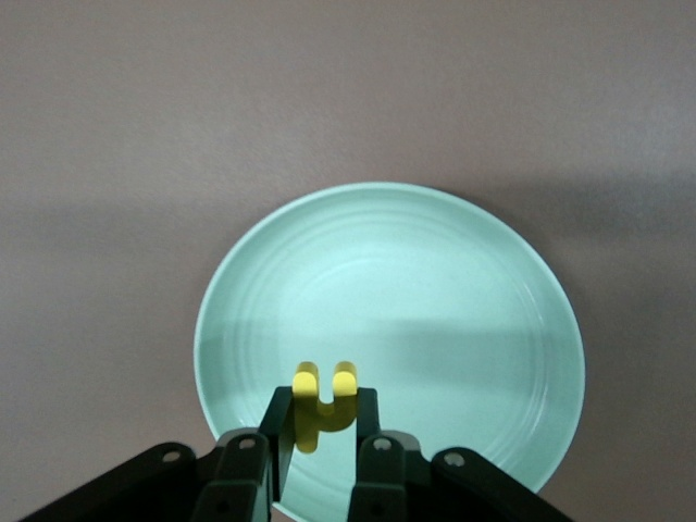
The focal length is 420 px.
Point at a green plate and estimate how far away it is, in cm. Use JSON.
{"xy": [397, 280], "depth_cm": 22.7}
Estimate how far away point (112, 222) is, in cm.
25.1
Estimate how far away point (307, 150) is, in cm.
22.7
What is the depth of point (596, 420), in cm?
23.1
